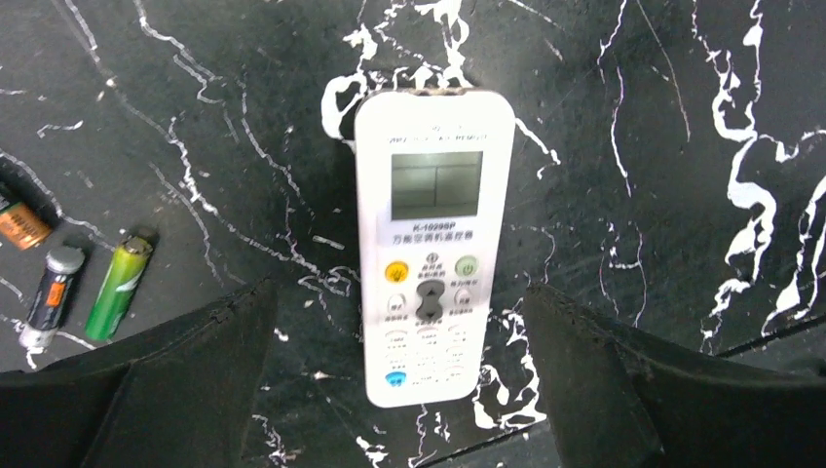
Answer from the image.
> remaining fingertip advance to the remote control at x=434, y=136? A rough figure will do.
About 0.02 meters.
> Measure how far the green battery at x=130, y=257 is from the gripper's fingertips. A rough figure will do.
About 0.09 meters.
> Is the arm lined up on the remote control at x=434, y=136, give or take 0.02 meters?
No.
